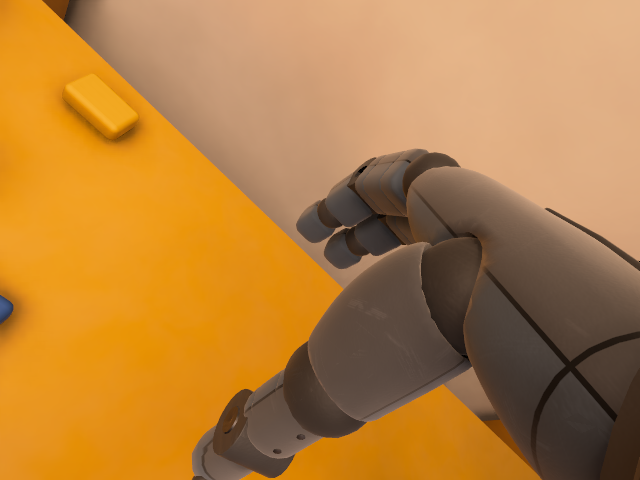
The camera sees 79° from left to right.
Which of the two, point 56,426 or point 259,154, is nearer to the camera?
point 56,426

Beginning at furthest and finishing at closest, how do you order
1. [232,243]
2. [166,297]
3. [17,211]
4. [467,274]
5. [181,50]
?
1. [181,50]
2. [232,243]
3. [166,297]
4. [17,211]
5. [467,274]

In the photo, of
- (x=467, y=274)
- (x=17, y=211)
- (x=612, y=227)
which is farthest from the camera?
(x=612, y=227)

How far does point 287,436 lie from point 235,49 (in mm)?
586

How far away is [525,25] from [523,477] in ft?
2.25

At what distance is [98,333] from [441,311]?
326 millimetres

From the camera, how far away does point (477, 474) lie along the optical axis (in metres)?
0.57

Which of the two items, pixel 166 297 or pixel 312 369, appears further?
pixel 166 297

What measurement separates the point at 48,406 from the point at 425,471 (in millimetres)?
442

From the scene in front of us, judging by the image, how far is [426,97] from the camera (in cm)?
51.8

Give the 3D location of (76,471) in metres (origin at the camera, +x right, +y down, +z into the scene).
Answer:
(-0.173, 0.165, 0.274)

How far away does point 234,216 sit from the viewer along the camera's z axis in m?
0.46

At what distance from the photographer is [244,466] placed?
0.332 ft

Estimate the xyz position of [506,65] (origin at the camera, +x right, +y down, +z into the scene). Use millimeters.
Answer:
(224, -209, 462)

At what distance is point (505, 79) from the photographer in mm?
472

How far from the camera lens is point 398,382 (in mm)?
74

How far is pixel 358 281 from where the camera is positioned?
3.23 inches

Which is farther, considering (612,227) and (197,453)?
(612,227)

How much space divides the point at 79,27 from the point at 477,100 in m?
0.63

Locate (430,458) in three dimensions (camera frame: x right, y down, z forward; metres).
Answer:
(0.149, 0.294, 0.520)

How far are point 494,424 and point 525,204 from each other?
103.0cm

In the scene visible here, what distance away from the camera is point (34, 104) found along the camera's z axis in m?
0.35

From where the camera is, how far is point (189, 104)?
65.6 cm
